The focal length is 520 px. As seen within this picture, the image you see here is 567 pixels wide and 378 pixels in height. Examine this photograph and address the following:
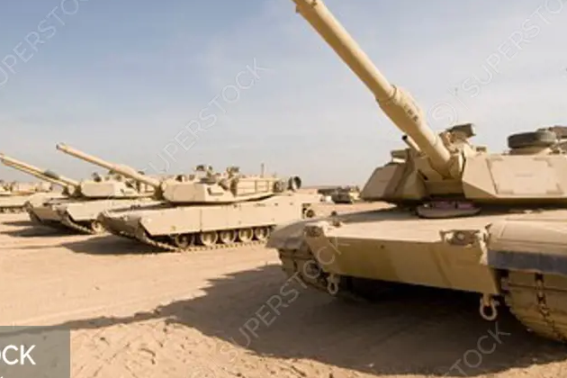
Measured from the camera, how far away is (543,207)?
6669 millimetres

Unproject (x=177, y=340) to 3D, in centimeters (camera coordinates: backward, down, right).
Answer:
(-602, 174, -122)

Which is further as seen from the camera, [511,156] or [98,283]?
[98,283]

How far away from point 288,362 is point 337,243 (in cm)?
140

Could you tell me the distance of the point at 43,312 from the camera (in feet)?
24.0

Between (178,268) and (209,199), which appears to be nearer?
(178,268)

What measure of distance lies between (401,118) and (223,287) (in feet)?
15.0

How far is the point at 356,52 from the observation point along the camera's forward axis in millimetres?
5101

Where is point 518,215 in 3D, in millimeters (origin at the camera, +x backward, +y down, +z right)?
(-6187, 304, 2755)

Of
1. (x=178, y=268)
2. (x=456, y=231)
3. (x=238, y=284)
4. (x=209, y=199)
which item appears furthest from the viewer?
(x=209, y=199)

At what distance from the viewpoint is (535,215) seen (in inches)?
239

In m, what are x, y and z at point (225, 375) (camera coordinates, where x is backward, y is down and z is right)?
(-4.99, 1.76, -0.55)

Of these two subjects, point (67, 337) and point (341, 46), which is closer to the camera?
point (341, 46)

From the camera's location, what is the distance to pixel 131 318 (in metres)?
6.98

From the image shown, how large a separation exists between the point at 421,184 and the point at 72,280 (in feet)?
21.6

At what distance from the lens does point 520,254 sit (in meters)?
4.67

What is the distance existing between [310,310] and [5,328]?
3.95 metres

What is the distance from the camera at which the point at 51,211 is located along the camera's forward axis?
17014 millimetres

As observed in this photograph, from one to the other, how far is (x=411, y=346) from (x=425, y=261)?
109 cm

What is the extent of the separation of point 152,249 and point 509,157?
9634 millimetres

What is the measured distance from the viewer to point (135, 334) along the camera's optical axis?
245 inches

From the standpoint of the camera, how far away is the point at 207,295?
8.25 metres

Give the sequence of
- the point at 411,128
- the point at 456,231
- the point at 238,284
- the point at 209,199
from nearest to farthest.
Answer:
1. the point at 456,231
2. the point at 411,128
3. the point at 238,284
4. the point at 209,199
